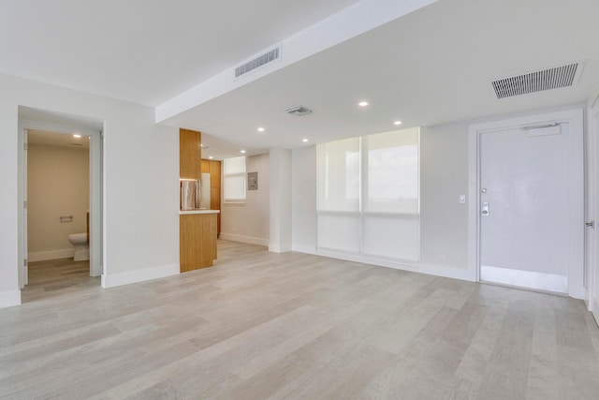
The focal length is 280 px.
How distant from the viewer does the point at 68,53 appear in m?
2.64

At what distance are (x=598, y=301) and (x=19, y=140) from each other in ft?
22.1

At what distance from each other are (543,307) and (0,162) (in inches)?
244

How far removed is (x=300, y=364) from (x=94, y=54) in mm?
3285

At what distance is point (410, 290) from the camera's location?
12.1 feet

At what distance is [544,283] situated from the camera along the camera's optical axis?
3627 mm

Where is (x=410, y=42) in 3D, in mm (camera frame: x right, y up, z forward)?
(803, 1138, 2020)

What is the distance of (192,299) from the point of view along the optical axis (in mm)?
3328

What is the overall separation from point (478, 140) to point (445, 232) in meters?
1.44

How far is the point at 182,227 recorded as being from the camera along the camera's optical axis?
4602 mm

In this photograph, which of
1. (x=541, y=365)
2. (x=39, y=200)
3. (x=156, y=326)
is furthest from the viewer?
(x=39, y=200)

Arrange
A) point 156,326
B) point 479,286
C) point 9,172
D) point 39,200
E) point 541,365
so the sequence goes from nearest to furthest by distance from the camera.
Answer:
1. point 541,365
2. point 156,326
3. point 9,172
4. point 479,286
5. point 39,200

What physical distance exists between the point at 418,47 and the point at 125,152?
3.88 m

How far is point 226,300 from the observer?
3.30 metres

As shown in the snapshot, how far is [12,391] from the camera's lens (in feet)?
5.65

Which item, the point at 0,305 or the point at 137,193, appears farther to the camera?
the point at 137,193

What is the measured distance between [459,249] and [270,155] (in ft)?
13.9

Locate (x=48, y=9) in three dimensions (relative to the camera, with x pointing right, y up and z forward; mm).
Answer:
(-1816, 1373, 2016)

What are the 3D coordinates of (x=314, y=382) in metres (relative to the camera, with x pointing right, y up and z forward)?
(0.10, -1.18, 1.81)

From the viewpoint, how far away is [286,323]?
2676 millimetres

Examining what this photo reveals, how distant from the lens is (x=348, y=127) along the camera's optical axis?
4574 mm

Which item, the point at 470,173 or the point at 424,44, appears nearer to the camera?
the point at 424,44

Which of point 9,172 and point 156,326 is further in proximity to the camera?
point 9,172
